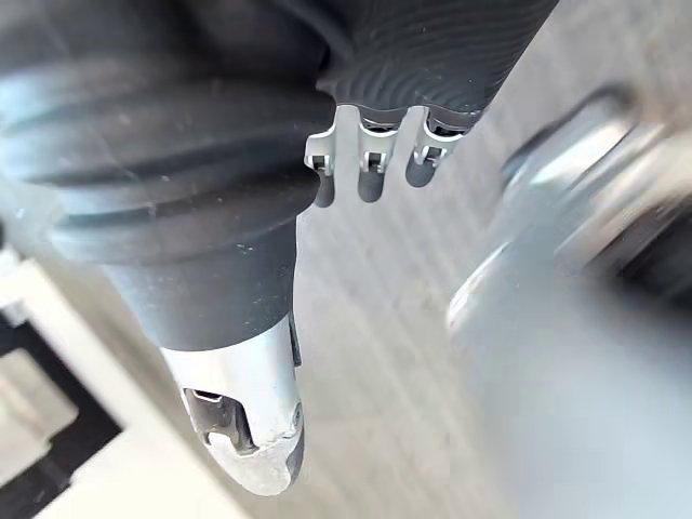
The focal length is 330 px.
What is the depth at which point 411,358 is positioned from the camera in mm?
739

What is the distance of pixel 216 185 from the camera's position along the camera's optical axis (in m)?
0.05

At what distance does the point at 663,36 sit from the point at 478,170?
0.839 ft

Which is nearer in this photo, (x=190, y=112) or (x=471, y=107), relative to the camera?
(x=190, y=112)

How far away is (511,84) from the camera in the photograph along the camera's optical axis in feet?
1.51

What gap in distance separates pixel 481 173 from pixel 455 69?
47.7 cm

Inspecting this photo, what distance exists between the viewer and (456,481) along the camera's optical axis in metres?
0.84

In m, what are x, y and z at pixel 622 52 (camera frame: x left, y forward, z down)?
(-0.361, 0.407, -0.279)

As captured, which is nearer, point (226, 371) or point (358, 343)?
point (226, 371)

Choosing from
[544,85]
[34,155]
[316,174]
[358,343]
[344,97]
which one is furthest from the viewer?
[358,343]

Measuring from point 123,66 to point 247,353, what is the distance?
4.9cm

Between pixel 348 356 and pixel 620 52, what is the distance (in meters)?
0.72

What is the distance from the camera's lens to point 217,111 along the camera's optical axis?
0.05m

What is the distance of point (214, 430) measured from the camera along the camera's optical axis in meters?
0.08

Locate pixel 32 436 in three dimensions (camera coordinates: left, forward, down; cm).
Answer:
(85.3, 90.7, 46.1)

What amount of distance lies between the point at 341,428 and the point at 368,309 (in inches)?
16.68

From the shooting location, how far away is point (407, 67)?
8.6 centimetres

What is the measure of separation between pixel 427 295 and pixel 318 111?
0.63m

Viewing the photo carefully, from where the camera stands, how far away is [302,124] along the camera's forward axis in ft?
0.19

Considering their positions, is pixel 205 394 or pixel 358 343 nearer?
pixel 205 394

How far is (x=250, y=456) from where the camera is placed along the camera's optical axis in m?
0.08

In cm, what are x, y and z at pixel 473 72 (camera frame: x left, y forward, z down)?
(-3.9, 9.3, -5.7)

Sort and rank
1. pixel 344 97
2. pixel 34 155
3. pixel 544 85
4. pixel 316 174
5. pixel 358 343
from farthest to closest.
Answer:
pixel 358 343 > pixel 544 85 > pixel 344 97 > pixel 316 174 > pixel 34 155
